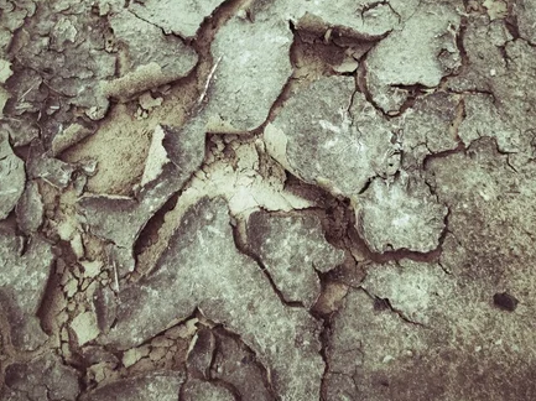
<question>camera to the spot at pixel x=30, y=88 distance pls
Use cm. Tell me briefly.</question>
<answer>34.3 centimeters from the camera.</answer>
<question>What's the camera depth reading for the cracked clay slab at x=331, y=136? Use cm. Tell me briefly.</question>
<answer>Approximately 31.9 centimeters.</answer>
<question>What distance separates the spot at pixel x=409, y=189 from the cracked clay slab at x=331, y=136? Use cm. Tell me briefly.</question>
<answer>Roughly 4.6 centimeters.</answer>
<question>I need the actual distance from the polygonal soil fragment at x=272, y=36 to the spot at pixel x=29, y=130, not the on-screen one. Use cm. Tell me briefly.</question>
<answer>About 13.7 centimeters.</answer>
<question>I need the actual distance from the spot at pixel x=529, y=271 to the spot at pixel x=30, y=88, not the on-screen one. Use cm. Tell me briefly.</question>
<answer>roughly 27.0 centimeters</answer>
